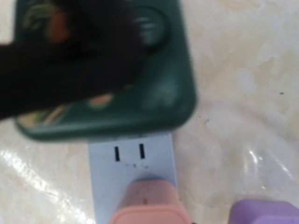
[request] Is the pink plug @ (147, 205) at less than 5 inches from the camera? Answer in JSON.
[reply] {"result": true}
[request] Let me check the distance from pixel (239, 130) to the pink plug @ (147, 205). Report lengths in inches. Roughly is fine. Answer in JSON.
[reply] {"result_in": 4}
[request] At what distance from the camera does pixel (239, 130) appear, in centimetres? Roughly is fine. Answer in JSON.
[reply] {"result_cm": 15}
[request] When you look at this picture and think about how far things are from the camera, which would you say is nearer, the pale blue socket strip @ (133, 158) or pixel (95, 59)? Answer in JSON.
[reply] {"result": "pixel (95, 59)"}
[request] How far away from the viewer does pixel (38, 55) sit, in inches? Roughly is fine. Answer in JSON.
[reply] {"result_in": 2}
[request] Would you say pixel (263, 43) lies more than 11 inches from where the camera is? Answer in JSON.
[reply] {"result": false}
